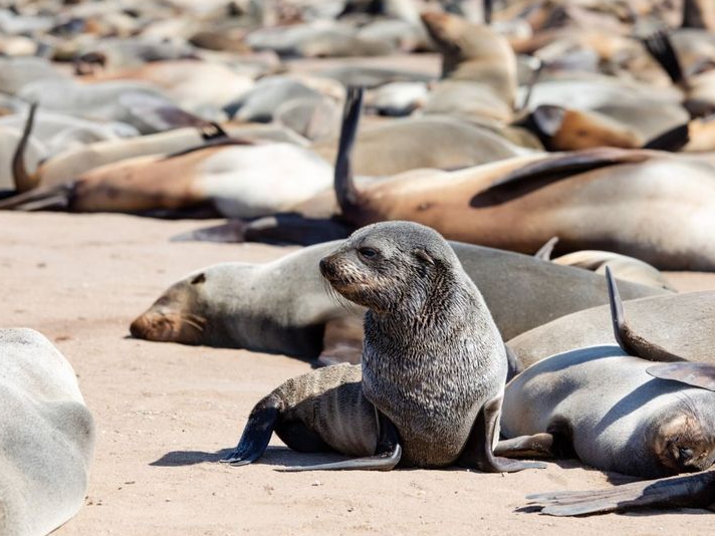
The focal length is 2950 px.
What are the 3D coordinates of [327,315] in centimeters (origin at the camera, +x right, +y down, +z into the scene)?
(-11, 18, 1139)

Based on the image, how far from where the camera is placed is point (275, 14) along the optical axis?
196ft

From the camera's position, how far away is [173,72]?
3148cm

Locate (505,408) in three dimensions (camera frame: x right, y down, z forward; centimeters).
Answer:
(47, 44, 926)

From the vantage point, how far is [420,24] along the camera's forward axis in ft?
147

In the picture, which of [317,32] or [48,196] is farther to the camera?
[317,32]

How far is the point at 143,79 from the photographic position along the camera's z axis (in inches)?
1251

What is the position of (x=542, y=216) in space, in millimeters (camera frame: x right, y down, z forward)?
(888, -248, 14106)

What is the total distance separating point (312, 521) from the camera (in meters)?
6.74

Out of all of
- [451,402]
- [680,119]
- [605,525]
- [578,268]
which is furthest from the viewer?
[680,119]

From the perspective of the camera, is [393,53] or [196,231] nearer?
[196,231]

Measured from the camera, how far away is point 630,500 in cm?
695

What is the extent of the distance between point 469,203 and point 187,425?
5666 millimetres

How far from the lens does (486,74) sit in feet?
83.7

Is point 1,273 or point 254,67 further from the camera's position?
point 254,67

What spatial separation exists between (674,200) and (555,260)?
103cm

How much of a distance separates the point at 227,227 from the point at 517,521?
31.8 ft

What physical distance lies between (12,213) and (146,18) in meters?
35.1

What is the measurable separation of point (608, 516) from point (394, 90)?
21897mm

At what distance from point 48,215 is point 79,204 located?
228 mm

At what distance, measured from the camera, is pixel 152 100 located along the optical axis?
25.6 m

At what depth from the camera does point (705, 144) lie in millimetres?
24351

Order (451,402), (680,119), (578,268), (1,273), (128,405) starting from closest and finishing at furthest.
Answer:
(451,402) → (128,405) → (578,268) → (1,273) → (680,119)
